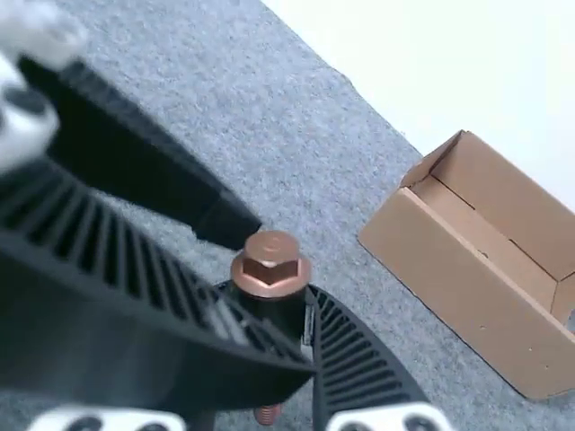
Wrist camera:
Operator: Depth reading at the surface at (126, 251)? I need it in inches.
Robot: Depth: 2.8 in.
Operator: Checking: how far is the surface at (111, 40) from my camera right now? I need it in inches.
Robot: 15.1 in, roughly.
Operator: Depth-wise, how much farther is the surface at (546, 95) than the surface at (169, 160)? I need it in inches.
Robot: 12.4 in behind.
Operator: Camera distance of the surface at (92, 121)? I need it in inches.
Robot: That's 3.6 in.
